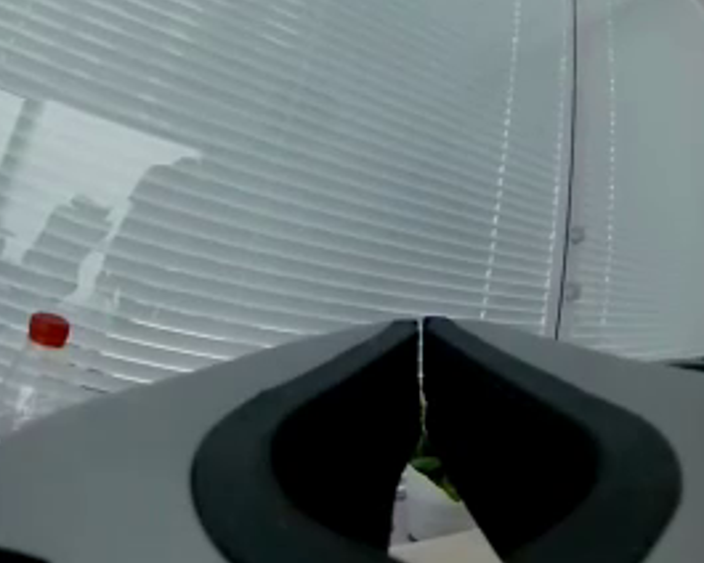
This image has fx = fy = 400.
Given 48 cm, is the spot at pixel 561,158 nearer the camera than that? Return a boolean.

False

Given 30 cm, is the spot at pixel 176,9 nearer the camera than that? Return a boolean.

False

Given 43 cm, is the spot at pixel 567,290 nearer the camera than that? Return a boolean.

False

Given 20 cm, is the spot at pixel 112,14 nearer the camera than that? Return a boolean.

False

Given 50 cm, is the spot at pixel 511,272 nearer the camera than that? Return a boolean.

False

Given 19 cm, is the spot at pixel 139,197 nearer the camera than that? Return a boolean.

False

